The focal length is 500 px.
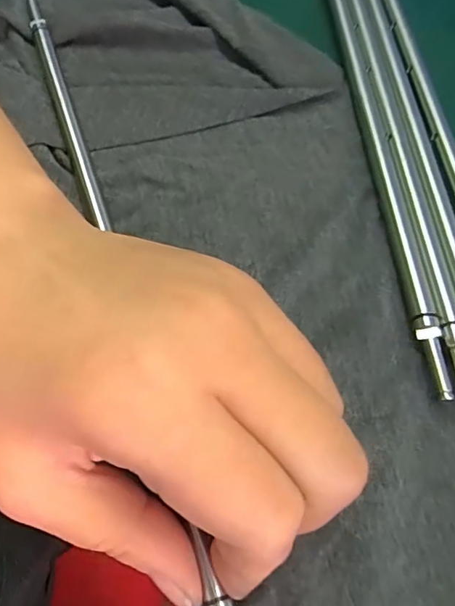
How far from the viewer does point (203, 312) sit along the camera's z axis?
0.10 m

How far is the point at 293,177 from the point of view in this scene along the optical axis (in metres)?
0.19

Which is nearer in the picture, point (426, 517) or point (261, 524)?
point (261, 524)

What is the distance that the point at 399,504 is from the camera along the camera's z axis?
0.14 meters

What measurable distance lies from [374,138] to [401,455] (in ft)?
0.40

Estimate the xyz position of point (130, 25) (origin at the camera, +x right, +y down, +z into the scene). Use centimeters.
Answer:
(-4.3, -12.3, 22.3)

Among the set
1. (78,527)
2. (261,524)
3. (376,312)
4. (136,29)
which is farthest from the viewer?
(136,29)

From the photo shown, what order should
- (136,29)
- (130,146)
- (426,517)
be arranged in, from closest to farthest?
(426,517) → (130,146) → (136,29)

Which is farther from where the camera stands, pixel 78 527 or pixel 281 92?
pixel 281 92

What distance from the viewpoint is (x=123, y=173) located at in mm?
193

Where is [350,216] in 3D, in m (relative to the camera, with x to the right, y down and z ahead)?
(0.044, -0.031, 0.185)

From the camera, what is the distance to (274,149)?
0.20m

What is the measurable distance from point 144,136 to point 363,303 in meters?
0.11

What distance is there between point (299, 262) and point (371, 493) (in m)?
0.07

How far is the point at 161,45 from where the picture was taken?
224mm

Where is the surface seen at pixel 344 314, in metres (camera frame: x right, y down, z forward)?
(0.038, 0.004, 0.165)

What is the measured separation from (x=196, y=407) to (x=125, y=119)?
0.493ft

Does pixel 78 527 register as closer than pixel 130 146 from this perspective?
Yes

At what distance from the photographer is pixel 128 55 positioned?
223 millimetres

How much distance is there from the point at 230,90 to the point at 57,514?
0.17 meters

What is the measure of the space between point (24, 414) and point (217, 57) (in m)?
0.18

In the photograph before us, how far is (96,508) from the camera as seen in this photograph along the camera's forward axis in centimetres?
11.9

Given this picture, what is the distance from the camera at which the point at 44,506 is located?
116 millimetres
